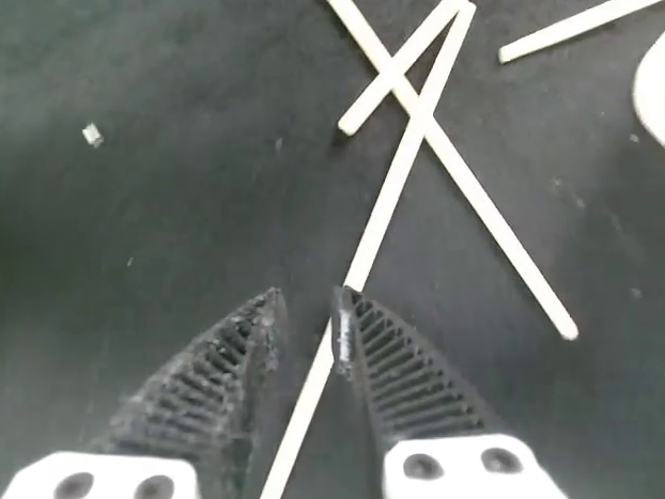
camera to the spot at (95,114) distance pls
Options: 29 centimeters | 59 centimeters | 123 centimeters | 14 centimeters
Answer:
14 centimeters
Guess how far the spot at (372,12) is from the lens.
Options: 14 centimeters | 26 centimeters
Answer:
14 centimeters
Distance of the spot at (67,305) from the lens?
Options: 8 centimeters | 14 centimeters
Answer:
14 centimeters
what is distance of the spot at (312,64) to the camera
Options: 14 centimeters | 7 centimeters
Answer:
14 centimeters
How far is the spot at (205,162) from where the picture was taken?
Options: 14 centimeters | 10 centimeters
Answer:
14 centimeters
